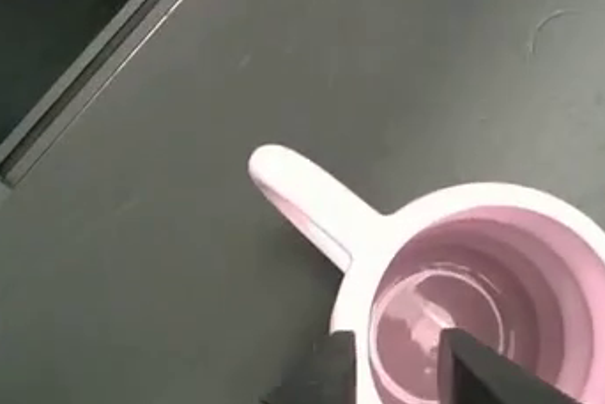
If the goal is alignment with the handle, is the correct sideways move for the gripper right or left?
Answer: Left.
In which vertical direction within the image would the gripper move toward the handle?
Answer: Up.
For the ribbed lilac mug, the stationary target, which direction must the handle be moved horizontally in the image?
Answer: Right.
